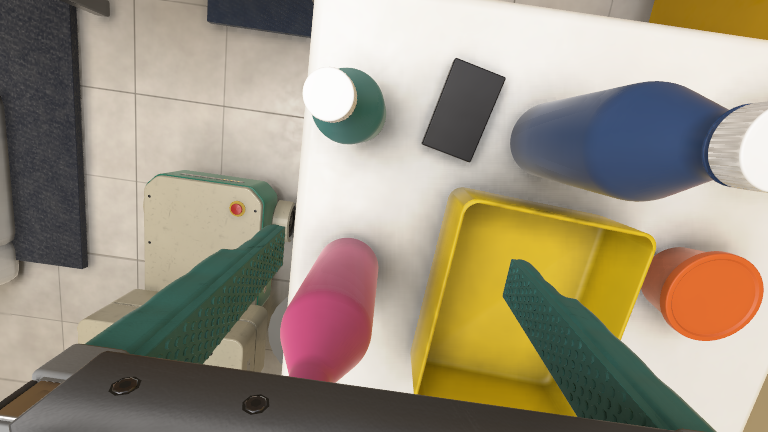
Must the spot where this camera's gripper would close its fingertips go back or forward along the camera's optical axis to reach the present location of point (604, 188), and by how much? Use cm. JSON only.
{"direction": "forward", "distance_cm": 2.6}

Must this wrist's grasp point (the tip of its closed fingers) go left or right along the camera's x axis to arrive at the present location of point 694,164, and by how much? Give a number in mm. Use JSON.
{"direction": "right", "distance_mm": 146}

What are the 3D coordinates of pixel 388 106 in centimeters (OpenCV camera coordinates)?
(0.5, -11.5, 37.6)

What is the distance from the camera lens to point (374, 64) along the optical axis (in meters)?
0.367

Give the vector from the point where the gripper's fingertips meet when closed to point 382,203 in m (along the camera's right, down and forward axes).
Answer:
(-0.008, -0.040, 0.192)

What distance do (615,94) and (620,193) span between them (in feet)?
0.203

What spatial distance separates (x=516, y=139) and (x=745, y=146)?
0.710ft

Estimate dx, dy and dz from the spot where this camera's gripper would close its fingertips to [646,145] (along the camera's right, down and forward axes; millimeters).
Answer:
(136, -65, -12)

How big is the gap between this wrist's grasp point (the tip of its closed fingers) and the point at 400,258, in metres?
0.207

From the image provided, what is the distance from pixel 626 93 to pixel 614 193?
6.1 centimetres

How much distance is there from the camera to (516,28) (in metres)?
0.357

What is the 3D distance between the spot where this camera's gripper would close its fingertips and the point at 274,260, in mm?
67

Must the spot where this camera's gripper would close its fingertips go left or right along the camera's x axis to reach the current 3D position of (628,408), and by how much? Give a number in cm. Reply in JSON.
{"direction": "right", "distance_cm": 6.1}

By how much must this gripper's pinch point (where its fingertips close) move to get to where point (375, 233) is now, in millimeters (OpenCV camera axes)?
(-16, -6, 200)

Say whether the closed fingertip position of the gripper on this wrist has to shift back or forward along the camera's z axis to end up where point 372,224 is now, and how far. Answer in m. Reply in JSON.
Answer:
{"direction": "forward", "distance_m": 0.198}

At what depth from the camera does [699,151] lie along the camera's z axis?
0.558 feet

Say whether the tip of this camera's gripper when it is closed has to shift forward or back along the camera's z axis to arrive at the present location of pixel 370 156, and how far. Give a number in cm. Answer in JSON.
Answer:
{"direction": "forward", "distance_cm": 18.1}

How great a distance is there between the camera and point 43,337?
55.98 inches

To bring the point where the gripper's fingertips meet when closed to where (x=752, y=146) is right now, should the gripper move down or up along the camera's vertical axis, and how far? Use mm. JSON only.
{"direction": "up", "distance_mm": 55}

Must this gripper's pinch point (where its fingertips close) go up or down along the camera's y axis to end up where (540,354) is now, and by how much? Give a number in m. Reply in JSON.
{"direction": "down", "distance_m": 0.033}
